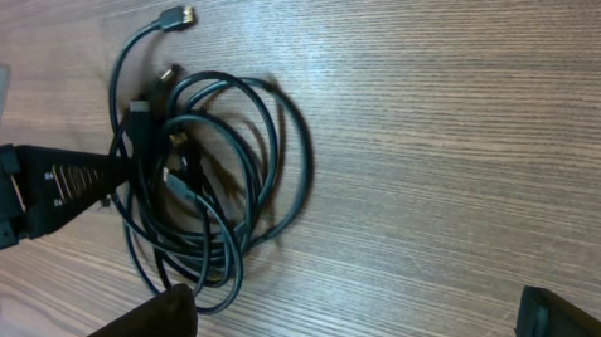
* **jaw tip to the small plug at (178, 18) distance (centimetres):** 29.3
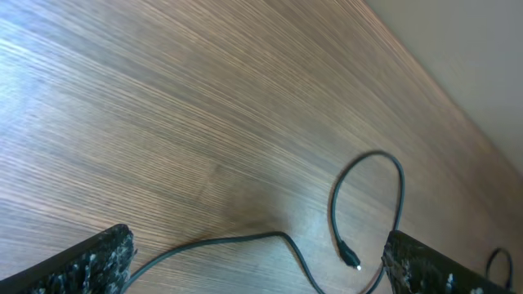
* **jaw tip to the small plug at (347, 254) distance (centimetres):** 33.5
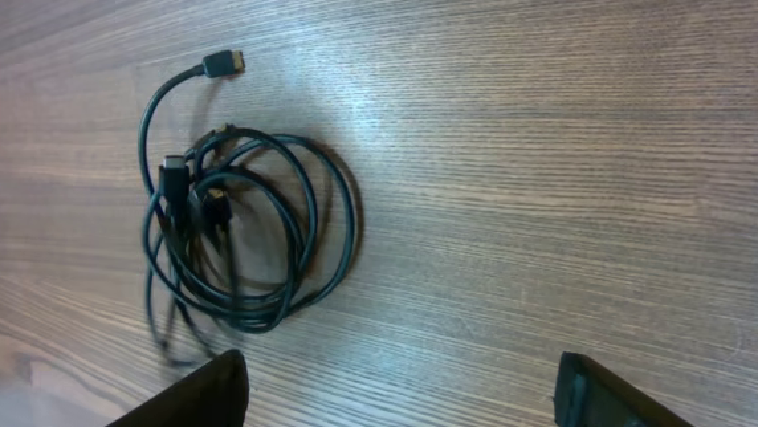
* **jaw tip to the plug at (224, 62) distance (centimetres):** 28.7
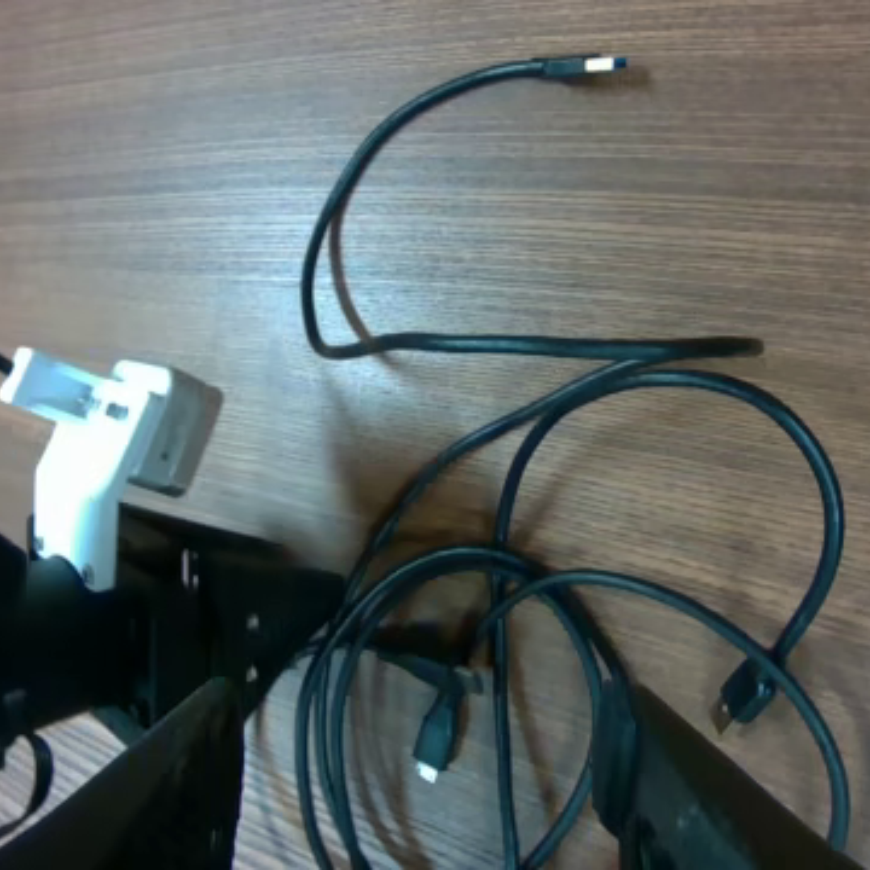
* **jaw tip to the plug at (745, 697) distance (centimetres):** 22.1
